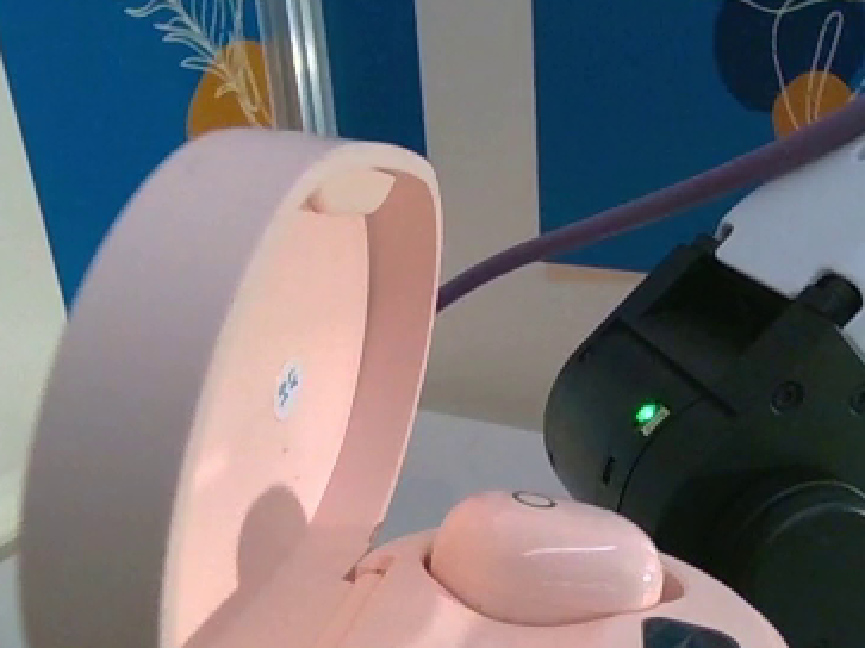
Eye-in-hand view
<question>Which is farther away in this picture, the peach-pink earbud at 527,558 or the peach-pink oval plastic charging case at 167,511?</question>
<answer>the peach-pink earbud</answer>
